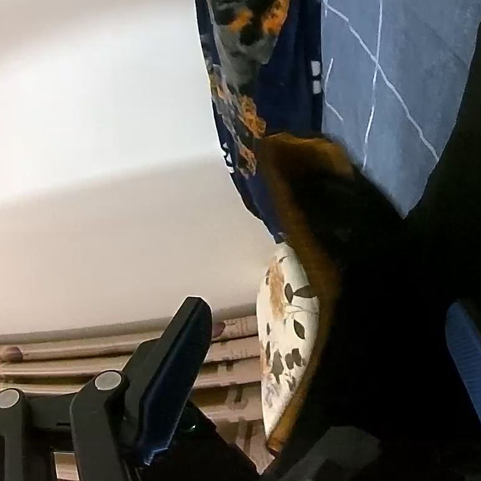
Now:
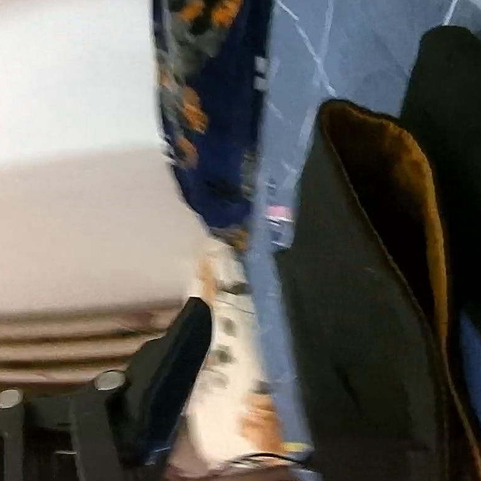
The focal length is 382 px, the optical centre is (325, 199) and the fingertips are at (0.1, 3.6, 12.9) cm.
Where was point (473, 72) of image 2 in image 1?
out of view
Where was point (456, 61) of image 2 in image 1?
out of view
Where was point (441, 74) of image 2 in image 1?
out of view
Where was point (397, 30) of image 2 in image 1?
[451, 21]
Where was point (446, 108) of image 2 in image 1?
out of view
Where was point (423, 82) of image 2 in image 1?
out of view
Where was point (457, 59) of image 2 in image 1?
out of view
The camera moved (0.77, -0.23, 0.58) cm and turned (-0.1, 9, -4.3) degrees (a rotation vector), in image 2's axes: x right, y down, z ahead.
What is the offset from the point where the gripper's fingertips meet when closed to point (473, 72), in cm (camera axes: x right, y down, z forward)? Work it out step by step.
In image 1: out of view, so can't triangulate
Depth by eye ≈ 11.5 cm
Right of the camera ≈ 4.9 cm
Down from the camera ≈ -4.2 cm
From the fingertips = (right, down, depth) − fingertips = (4.9, -4.2, 11.5) − (0.1, 3.6, 12.9) = (4.8, -7.8, -1.4) cm
Between the fingers? no
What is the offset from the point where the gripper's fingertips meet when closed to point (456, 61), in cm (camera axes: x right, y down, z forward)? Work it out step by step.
In image 1: out of view, so can't triangulate
Depth by eye ≈ 12.0 cm
Right of the camera ≈ 4.5 cm
Down from the camera ≈ -4.8 cm
From the fingertips = (right, down, depth) − fingertips = (4.5, -4.8, 12.0) − (0.1, 3.6, 12.9) = (4.4, -8.4, -0.9) cm
Between the fingers? no
